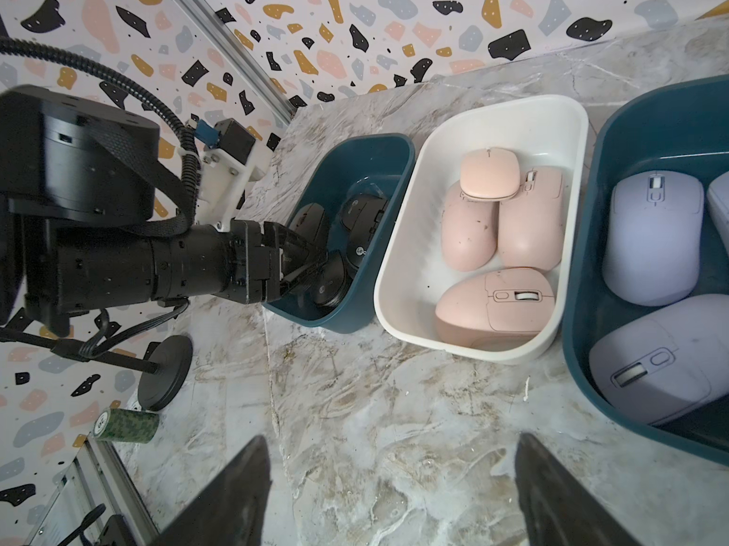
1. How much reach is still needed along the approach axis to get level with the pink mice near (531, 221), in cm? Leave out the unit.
21.4
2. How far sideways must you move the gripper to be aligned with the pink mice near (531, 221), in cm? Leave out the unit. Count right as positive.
+12.2
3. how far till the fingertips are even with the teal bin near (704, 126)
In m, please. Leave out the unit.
0.212
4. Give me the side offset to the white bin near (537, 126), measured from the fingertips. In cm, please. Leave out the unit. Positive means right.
+14.4
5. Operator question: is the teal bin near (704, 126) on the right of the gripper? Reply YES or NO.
YES
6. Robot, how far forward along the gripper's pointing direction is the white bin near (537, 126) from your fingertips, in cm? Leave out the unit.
28.9
